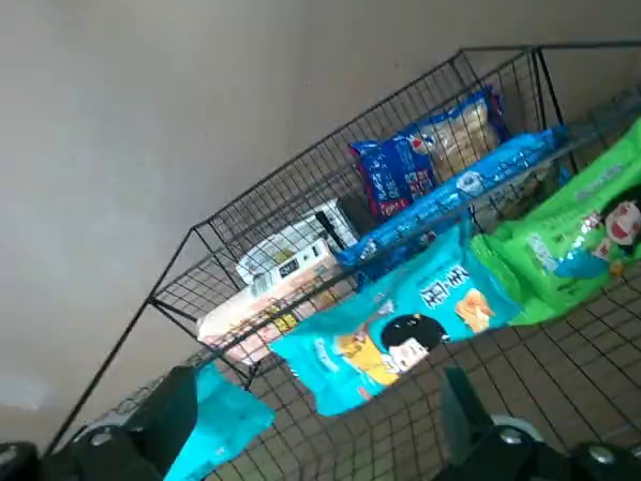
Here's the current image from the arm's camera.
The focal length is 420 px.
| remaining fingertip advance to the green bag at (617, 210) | 0.031 m |
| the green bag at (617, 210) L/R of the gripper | right |
